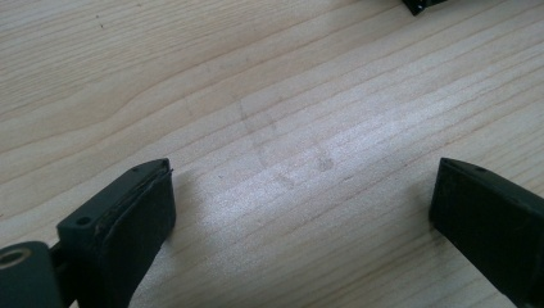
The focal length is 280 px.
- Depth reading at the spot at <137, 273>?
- ~7.0 centimeters
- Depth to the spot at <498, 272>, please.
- ~6.8 centimeters
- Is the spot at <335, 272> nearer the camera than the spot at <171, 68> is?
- yes
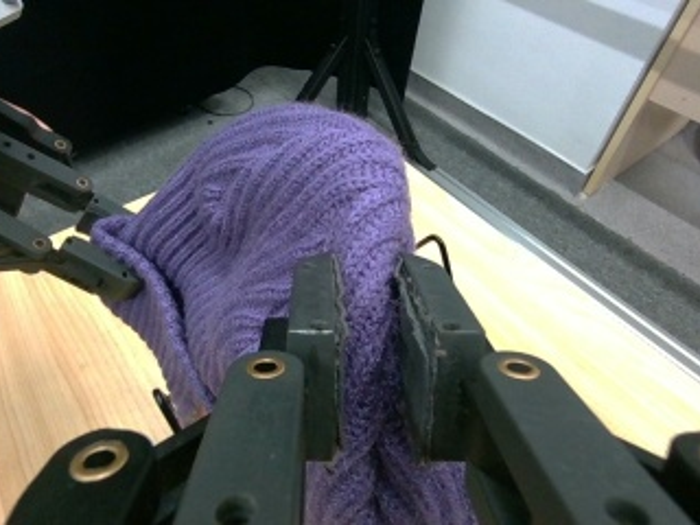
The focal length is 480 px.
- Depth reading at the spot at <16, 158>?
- ~20.2 centimeters
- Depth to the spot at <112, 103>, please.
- ~138.9 centimeters
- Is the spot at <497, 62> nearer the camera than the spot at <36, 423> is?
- no
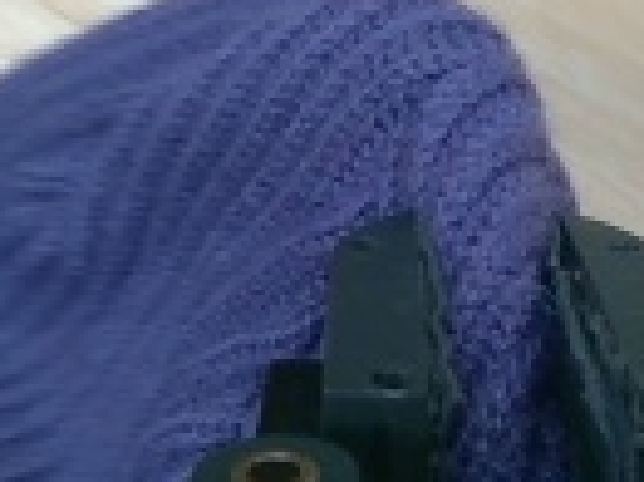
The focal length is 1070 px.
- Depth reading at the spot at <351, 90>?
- ~13.8 centimeters
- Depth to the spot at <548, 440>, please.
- ~9.4 centimeters
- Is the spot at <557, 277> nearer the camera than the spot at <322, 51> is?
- yes
